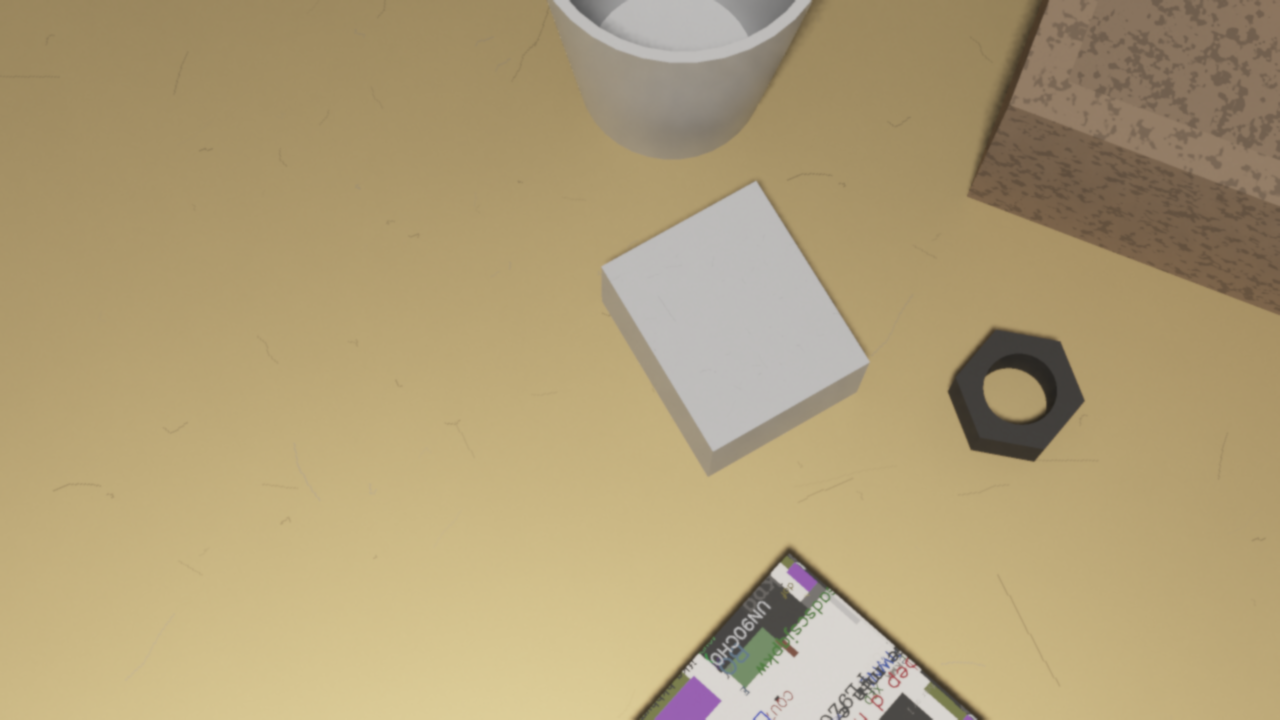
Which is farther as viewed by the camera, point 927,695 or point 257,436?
point 257,436

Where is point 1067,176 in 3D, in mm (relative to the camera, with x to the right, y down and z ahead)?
(119, -51, 632)

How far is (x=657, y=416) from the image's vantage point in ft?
2.16

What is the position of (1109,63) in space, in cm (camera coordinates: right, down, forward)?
(14.1, -8.9, 68.3)

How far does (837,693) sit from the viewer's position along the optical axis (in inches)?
24.16

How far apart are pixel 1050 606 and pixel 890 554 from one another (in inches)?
1.86

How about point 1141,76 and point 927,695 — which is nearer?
point 927,695

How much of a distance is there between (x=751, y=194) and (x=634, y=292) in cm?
4.4

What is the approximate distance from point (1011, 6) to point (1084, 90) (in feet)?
0.31

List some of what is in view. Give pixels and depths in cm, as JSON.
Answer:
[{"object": "block", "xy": [732, 328], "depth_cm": 62.9}]

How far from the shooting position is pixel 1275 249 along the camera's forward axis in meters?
0.62

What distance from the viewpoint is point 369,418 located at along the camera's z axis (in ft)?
2.15

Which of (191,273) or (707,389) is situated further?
(191,273)

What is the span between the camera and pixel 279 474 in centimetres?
65.1

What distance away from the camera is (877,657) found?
616 mm

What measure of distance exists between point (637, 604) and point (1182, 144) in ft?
0.64

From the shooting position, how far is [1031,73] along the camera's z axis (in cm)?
60.5

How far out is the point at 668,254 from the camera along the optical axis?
634 millimetres
